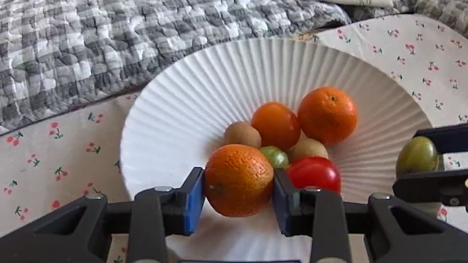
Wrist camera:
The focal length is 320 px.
**Question:** A card covers exactly one half of the image, left or right. Which half must it be if the red tomato near (319, 172) is showing? Return JSON.
**Answer:** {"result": "left"}

**Question:** Where should a robot be, left or right of the red tomato near (319, 172), to pull it away from the side edge of the picture it's nearest? Return JSON.
**Answer:** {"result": "left"}

